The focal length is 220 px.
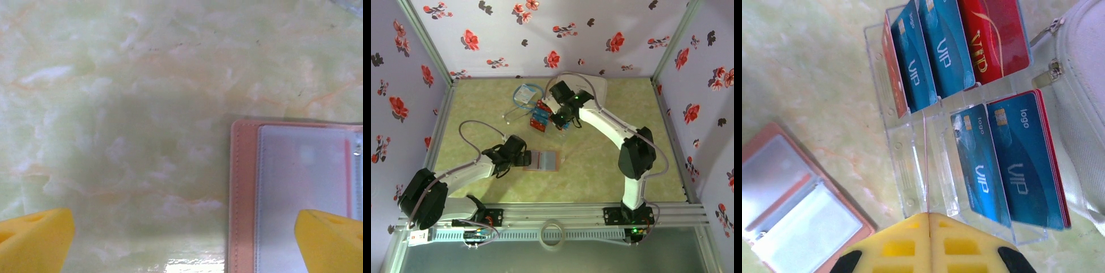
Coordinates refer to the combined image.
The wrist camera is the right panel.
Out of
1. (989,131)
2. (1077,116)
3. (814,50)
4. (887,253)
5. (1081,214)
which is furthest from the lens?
(814,50)

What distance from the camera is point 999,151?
0.518ft

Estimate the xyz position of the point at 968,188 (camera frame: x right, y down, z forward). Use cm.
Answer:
(3.8, 4.5, 19.2)

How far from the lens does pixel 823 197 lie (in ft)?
0.744

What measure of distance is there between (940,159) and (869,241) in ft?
0.577

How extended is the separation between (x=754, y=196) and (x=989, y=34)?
0.266 m

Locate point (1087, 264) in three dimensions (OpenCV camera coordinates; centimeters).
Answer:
(18.3, 14.4, 24.8)

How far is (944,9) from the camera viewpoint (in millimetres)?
161

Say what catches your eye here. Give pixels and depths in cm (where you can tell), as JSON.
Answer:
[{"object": "soft white zip case", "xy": [1082, 86], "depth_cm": 15.6}, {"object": "clear plastic sleeve sheet", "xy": [906, 171]}]

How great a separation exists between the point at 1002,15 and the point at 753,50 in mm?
251

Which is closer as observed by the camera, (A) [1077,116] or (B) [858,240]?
(A) [1077,116]

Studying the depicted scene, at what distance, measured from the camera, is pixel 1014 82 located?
242mm

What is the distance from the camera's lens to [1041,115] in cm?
13.2

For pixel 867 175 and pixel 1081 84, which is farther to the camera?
pixel 867 175

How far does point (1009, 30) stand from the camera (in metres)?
0.141

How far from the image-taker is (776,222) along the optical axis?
8.90 inches

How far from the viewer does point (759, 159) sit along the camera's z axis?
0.227 metres

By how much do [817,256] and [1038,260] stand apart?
0.789 feet
